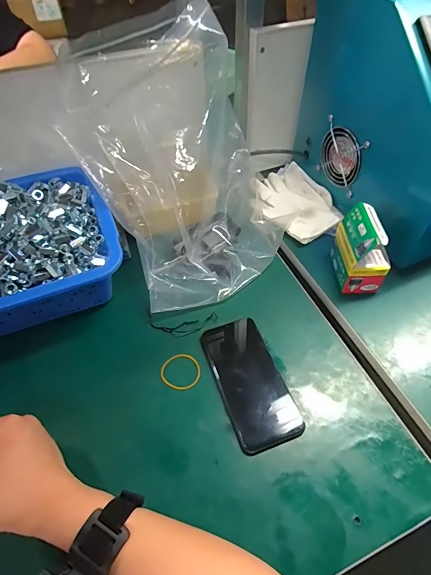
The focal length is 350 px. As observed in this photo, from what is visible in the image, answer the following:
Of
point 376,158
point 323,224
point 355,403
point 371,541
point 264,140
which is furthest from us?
point 264,140

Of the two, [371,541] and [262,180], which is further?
[262,180]

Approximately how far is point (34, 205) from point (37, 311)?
140mm

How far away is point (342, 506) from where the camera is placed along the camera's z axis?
1.081ft

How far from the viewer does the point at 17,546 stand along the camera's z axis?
33.0 cm

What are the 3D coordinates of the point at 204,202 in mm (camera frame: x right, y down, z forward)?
(-15, -120, 497)

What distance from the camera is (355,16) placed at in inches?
16.99

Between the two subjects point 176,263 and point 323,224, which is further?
point 323,224

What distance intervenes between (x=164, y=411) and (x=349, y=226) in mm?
332

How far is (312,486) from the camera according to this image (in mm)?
341

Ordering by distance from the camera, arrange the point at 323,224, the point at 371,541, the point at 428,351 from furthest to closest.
the point at 323,224 → the point at 428,351 → the point at 371,541

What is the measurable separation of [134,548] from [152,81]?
50.0 centimetres

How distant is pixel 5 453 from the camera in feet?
0.950

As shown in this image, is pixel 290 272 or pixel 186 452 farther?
pixel 290 272

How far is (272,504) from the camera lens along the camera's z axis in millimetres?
332

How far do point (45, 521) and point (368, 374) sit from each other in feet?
1.172

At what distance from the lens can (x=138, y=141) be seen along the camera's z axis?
47.1 centimetres

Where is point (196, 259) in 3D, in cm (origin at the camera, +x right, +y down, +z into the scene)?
(-2.7, -3.9, 49.6)

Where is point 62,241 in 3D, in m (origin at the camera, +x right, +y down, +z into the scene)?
(-0.179, -0.053, 0.414)

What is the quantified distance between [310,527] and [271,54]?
60.1 cm

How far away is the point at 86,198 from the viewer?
18.95 inches

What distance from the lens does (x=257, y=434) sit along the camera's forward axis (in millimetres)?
369

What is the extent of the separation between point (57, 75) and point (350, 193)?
0.421m
